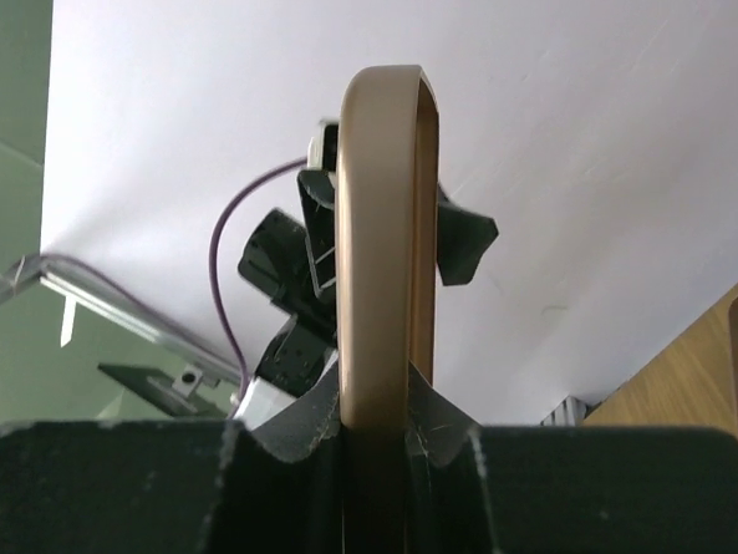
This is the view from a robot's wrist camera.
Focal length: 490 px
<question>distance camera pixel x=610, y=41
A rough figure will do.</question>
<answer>~21 inches</answer>
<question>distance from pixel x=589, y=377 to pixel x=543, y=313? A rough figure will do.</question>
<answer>~6 inches</answer>
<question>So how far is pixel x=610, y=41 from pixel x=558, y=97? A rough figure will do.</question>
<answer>~3 inches</answer>
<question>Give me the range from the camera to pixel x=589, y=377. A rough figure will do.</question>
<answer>~29 inches</answer>
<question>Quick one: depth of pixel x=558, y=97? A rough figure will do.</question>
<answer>~22 inches</answer>
